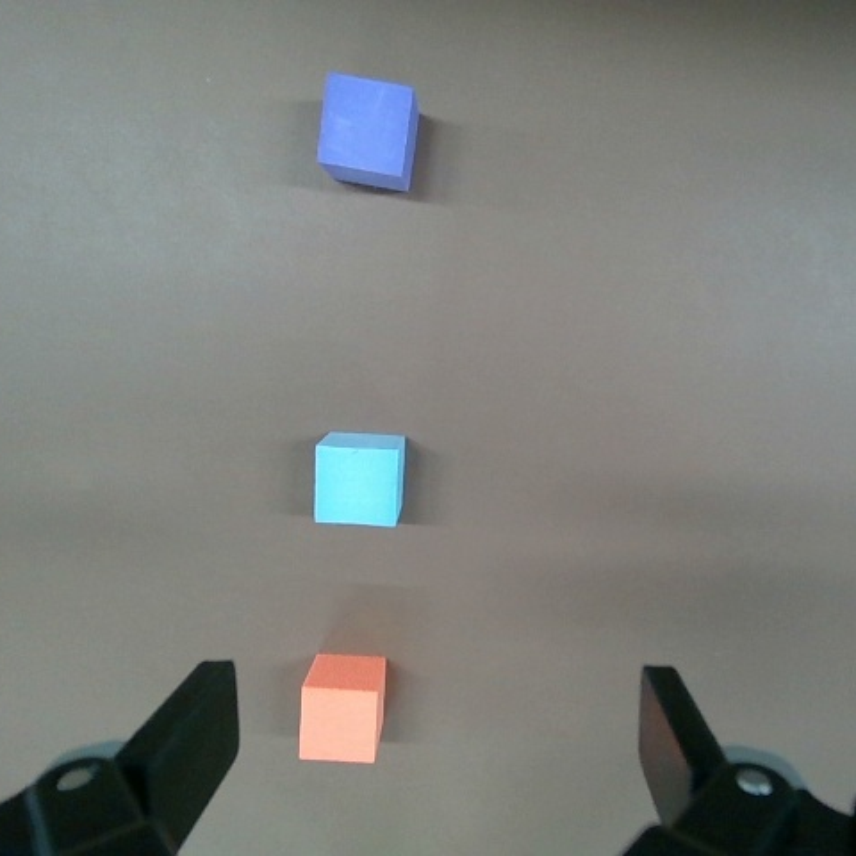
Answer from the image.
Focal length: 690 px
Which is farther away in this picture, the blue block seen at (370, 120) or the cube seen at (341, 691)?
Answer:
The cube
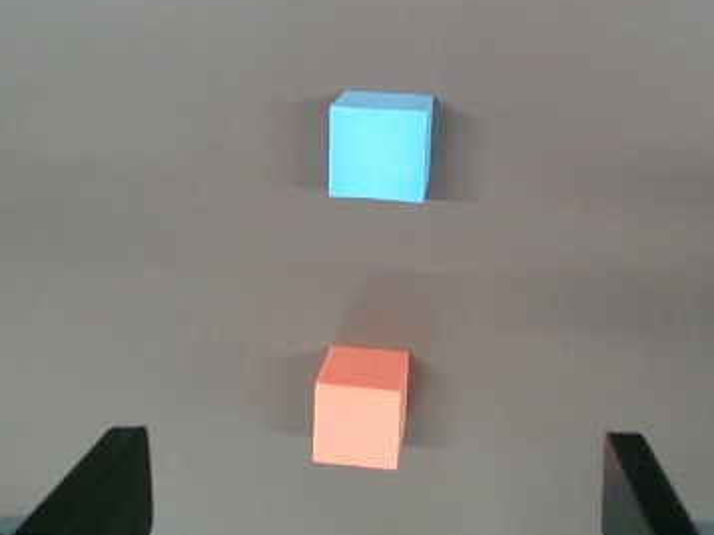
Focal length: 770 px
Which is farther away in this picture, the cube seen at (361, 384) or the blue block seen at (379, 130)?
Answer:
The cube
